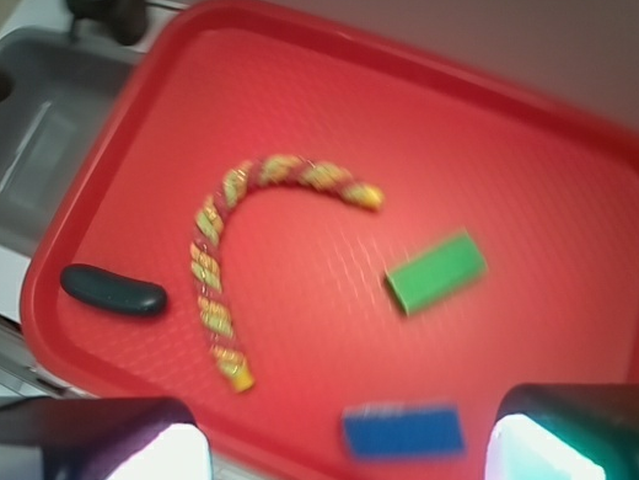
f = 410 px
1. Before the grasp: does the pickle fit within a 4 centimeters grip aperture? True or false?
true
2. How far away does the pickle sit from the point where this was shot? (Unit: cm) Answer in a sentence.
That's 25.4 centimeters.
